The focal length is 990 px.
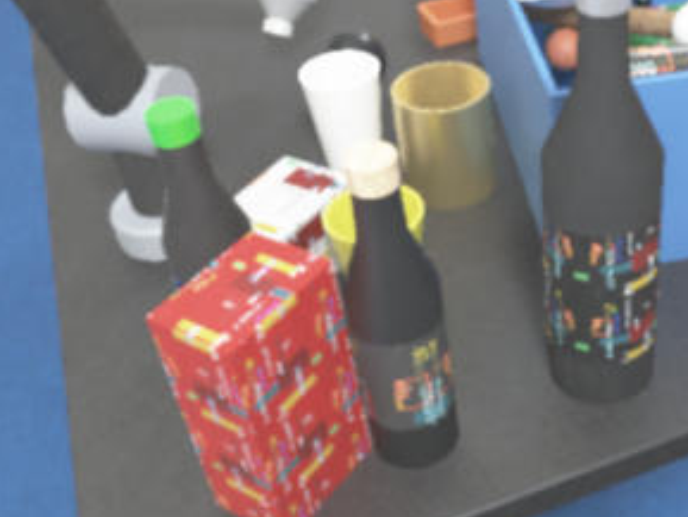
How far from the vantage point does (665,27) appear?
85.7 centimetres

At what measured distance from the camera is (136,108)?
2.625ft

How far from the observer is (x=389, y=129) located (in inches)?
39.42

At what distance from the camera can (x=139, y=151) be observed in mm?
830

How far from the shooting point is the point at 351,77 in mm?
935

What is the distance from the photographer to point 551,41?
3.058ft

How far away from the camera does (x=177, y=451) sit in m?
0.712
